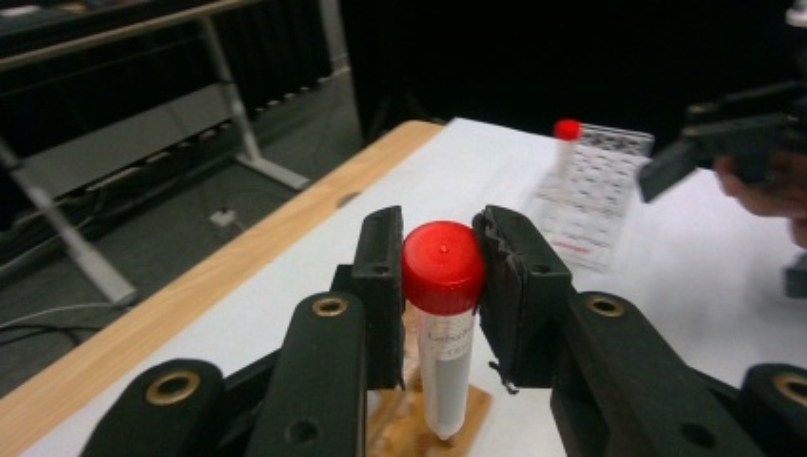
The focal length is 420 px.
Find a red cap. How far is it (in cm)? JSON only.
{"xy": [444, 263], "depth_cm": 8.2}
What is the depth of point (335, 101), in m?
2.427
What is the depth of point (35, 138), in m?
1.499
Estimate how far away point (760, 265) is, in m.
0.386
